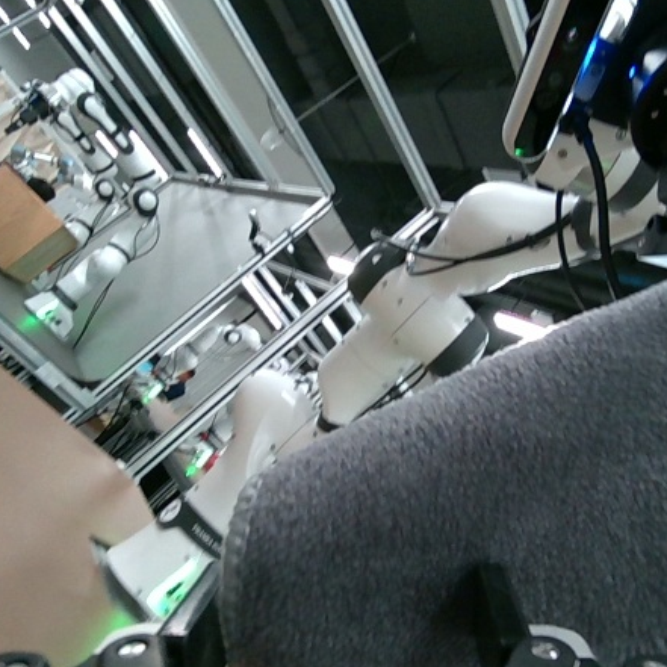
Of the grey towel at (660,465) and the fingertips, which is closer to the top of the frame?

the grey towel at (660,465)

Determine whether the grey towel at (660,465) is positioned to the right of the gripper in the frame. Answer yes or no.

yes

